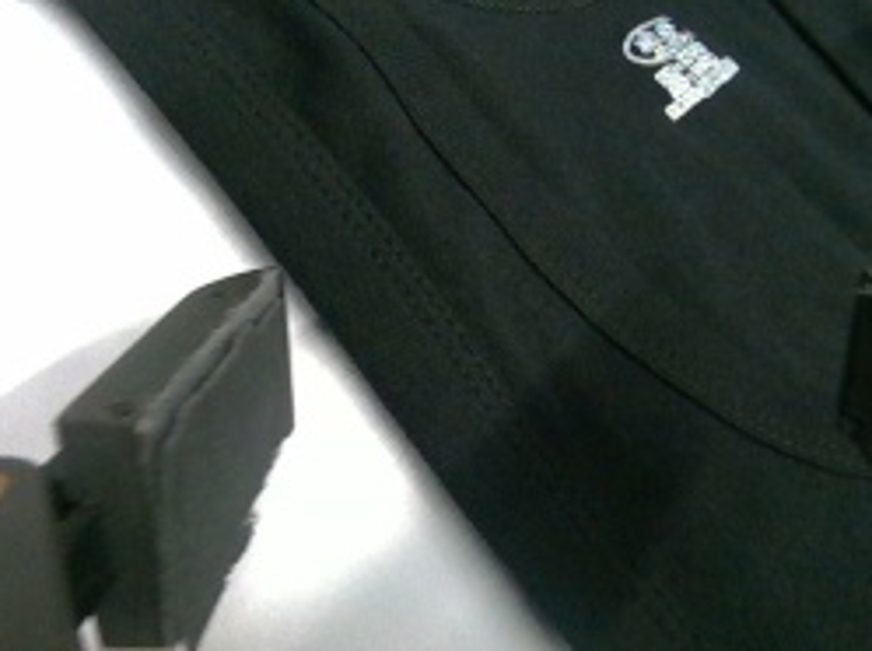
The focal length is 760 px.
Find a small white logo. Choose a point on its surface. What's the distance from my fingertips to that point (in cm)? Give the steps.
Where the fingertips would meet: at (565, 316), depth ≈ 11.4 cm
Small white logo: at (681, 64), depth ≈ 17.4 cm
Ahead = object depth − fingertip depth = 17.4 − 11.4 = 6.0 cm
Right of the fingertips ≈ 3.2 cm
Down from the fingertips ≈ -5.4 cm
Distance = √(ahead² + right² + down²) = √(6.0² + 3.2² + (-5.4)²) = 8.7 cm
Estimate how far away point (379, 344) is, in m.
0.111
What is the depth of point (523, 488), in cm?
10.9
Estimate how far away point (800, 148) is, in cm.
17.5
